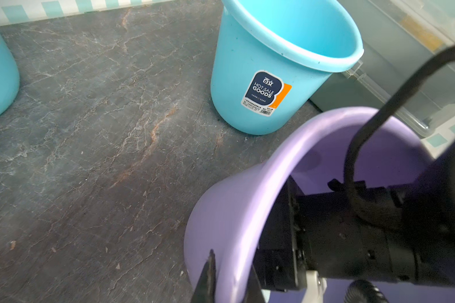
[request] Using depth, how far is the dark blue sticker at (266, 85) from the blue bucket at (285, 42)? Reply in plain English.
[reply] Around 0.06 m, point to point.
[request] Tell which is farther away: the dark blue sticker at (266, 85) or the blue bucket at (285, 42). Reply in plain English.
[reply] The dark blue sticker is further away.
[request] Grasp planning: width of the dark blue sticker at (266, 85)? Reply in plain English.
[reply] Around 0.04 m, I'd say.
